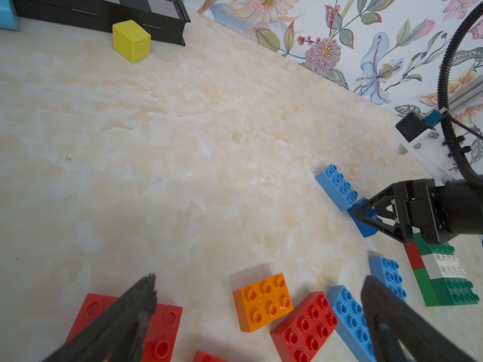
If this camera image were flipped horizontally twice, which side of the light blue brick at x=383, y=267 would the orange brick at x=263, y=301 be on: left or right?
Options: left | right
left
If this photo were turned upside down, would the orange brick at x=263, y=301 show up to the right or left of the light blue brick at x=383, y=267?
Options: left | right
right
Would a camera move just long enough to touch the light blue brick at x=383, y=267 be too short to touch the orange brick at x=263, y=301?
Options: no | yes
no
